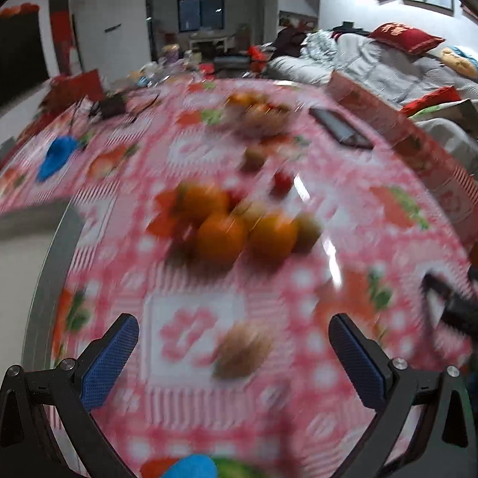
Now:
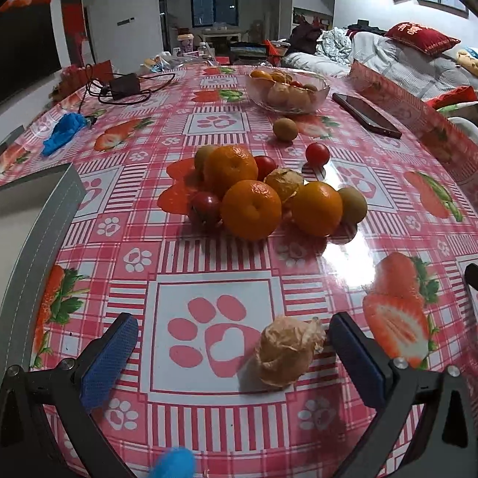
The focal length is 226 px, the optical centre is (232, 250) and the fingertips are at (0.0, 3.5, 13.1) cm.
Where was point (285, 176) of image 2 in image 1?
[249, 209]
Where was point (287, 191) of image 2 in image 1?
[251, 221]
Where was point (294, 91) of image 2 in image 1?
[268, 114]
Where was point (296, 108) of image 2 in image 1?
[270, 130]
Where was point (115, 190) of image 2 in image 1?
[110, 219]
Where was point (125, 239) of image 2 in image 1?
[122, 263]
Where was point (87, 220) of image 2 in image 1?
[89, 248]
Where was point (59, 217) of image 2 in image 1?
[66, 247]
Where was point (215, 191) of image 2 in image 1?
[193, 222]
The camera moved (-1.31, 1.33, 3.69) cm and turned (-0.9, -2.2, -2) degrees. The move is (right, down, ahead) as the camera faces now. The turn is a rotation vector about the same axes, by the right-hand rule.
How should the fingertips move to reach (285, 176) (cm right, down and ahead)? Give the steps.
In image 1: (249, 209)
Lens distortion: too large to triangulate
Depth ≈ 14.4 cm
Right of the camera ≈ 3.6 cm
Down from the camera ≈ -5.0 cm
From the fingertips = (right, down, depth) − fingertips = (3.6, -5.0, 14.4) − (0.0, 3.5, 13.1) = (3.6, -8.5, 1.3) cm
Is that point where the fingertips would close? no
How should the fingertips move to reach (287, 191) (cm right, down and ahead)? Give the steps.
In image 1: (251, 221)
Lens distortion: too large to triangulate
Depth ≈ 14.2 cm
Right of the camera ≈ 3.6 cm
Down from the camera ≈ -3.9 cm
From the fingertips = (right, down, depth) − fingertips = (3.6, -3.9, 14.2) − (0.0, 3.5, 13.1) = (3.6, -7.4, 1.1) cm
Is that point where the fingertips would close? no
